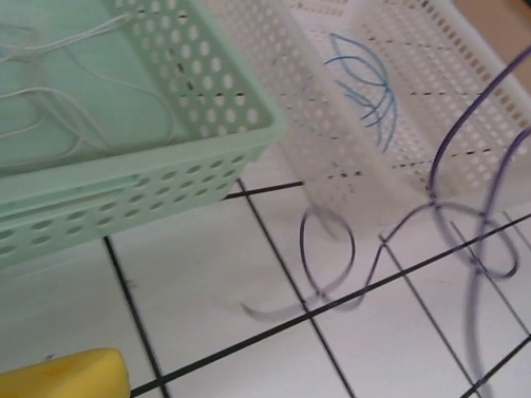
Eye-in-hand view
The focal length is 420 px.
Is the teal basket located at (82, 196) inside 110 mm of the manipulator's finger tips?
no
